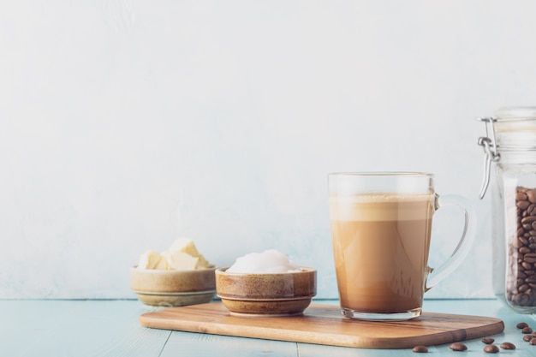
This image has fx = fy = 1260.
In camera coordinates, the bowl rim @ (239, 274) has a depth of 39.2 in.
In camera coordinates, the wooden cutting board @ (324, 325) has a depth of 37.6 in.
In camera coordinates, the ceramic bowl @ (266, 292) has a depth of 38.9 in.
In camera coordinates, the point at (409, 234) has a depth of 38.3 in.
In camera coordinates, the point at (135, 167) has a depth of 46.2 in.
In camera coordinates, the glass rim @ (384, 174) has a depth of 38.1 in.
